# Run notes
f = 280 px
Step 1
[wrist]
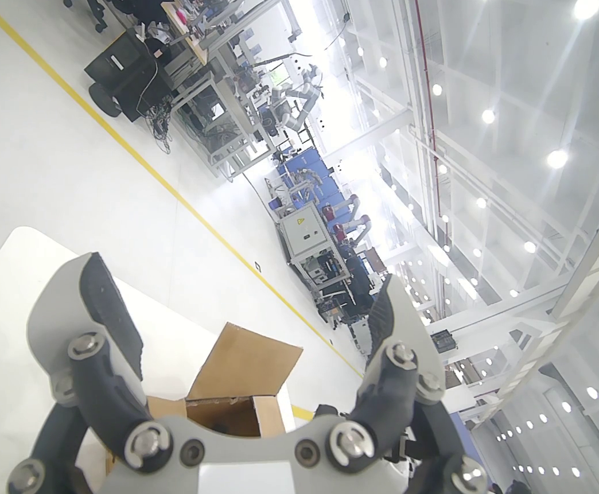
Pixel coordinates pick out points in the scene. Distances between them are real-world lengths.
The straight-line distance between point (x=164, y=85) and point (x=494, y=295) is 8.1 m.
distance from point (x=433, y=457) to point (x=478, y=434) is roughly 9.3 m
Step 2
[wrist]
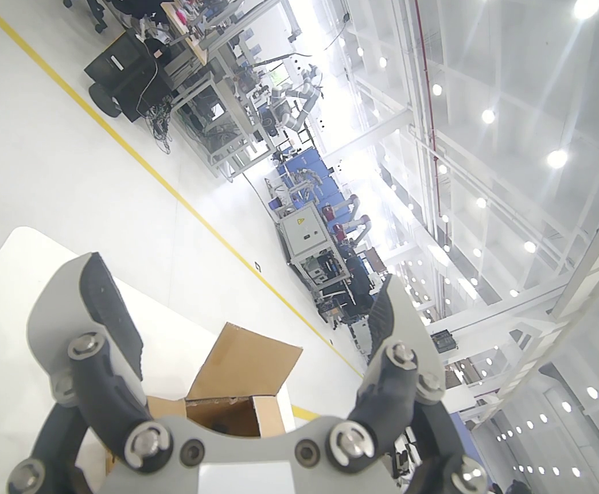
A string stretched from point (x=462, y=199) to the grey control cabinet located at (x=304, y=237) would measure 4.0 m.
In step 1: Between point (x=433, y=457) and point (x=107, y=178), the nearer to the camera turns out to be point (x=433, y=457).
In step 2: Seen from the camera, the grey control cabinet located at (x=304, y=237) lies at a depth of 5.2 m.
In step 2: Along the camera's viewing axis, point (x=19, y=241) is 0.4 m out.
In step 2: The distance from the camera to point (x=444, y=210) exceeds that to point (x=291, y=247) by 2.3 m.
